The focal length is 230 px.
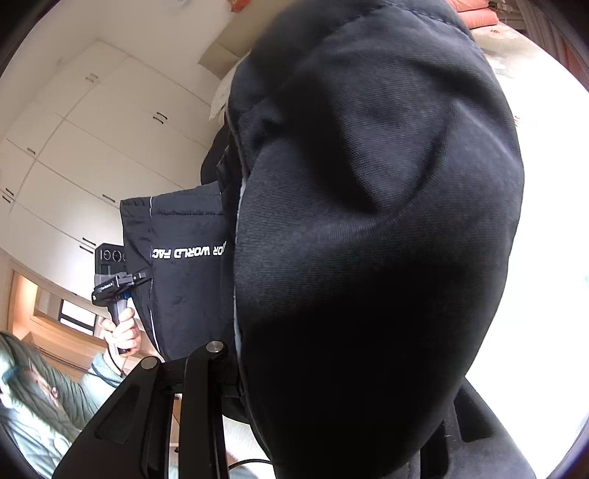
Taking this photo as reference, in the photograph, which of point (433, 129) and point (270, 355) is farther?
point (270, 355)

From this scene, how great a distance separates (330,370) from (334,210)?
55mm

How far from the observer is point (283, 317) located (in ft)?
0.26

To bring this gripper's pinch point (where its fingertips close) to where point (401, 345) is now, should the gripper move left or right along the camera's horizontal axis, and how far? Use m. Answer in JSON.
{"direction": "right", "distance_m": 0.034}

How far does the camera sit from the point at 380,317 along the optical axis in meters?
0.07

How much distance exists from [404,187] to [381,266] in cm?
2.6

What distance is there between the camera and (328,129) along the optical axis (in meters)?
0.07

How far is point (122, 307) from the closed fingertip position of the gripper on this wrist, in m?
0.36

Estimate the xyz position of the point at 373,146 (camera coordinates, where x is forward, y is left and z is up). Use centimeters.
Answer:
(6.3, -2.5, 3.1)

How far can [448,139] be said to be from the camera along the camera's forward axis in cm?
5.5

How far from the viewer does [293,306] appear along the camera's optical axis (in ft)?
0.25

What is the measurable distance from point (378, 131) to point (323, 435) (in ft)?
0.35

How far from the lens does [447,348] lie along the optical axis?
56 mm

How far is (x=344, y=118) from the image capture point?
0.209 feet

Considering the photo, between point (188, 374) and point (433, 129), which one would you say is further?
point (188, 374)

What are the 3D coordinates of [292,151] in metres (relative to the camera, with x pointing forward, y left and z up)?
(0.080, 0.000, 0.035)

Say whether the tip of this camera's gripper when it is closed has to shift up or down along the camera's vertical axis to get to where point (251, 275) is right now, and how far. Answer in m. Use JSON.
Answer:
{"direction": "up", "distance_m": 0.025}

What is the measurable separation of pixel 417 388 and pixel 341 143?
87 mm

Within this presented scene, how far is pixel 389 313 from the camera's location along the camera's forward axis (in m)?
0.07

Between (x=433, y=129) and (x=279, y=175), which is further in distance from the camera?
(x=279, y=175)

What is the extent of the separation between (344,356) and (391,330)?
0.060ft

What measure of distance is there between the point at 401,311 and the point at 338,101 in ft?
0.24

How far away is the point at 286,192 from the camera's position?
79 mm

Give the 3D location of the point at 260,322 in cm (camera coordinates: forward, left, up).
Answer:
(8.2, 1.3, -2.9)

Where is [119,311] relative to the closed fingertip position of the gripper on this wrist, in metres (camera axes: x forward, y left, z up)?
(0.177, 0.319, -0.084)
